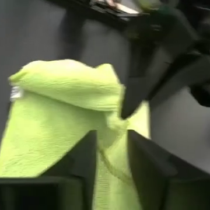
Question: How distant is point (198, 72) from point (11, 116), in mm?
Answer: ~186 mm.

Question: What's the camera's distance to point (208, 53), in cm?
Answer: ~15.2 cm.

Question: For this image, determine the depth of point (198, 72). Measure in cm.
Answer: ~15.3 cm.

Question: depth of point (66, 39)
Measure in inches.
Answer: ~13.6 in.

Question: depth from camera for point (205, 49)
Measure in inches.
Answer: ~5.9 in.

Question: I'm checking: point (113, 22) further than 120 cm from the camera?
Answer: No.

